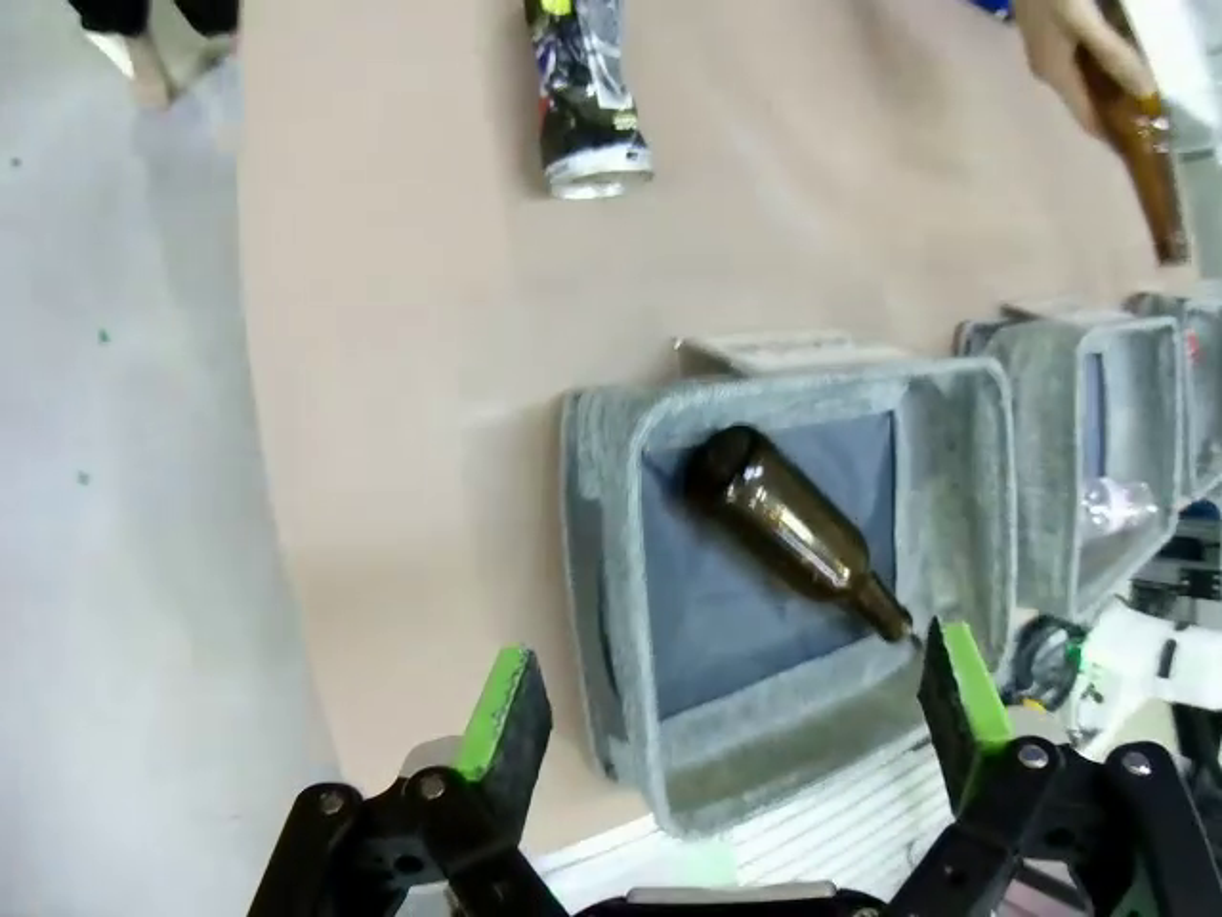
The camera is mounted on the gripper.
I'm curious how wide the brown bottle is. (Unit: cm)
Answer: 4.9 centimetres
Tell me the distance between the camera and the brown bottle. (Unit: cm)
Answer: 36.7 centimetres
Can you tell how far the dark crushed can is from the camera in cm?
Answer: 30.5 centimetres
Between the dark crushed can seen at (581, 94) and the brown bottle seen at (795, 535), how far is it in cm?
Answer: 25.5 centimetres
